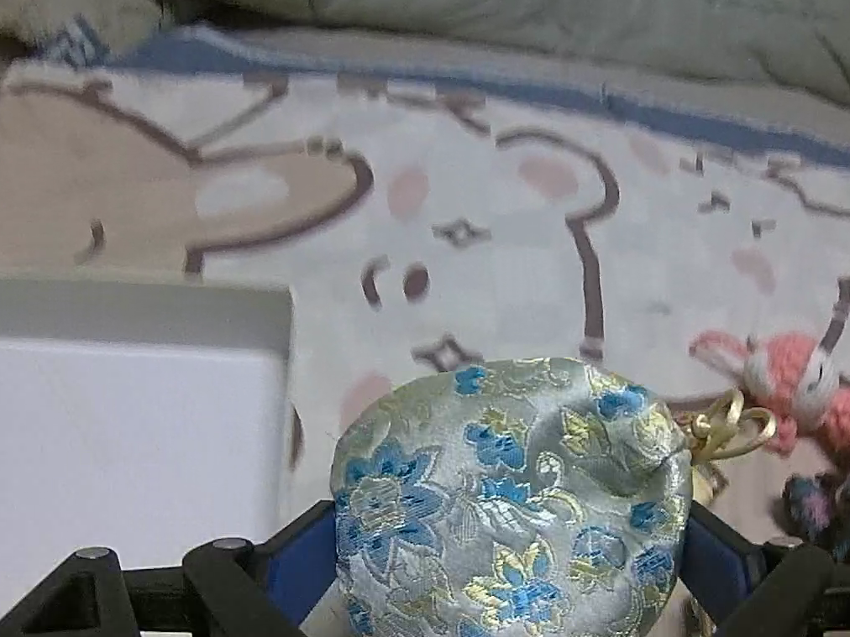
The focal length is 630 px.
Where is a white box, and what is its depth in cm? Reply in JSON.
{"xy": [49, 451], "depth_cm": 24.7}
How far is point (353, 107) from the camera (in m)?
0.444
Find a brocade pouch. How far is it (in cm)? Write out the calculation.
Position in the image: (511, 526)
Edge pixels: (335, 522), (687, 519)
Span in pixels = √((687 − 335)² + (522 − 519)²) = 352 px
Real span ≈ 7.5 cm
Depth = focal length × real span ÷ span in pixels = 630 × 7.5 ÷ 352 = 13.4 cm
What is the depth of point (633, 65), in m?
0.640
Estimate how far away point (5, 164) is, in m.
0.335
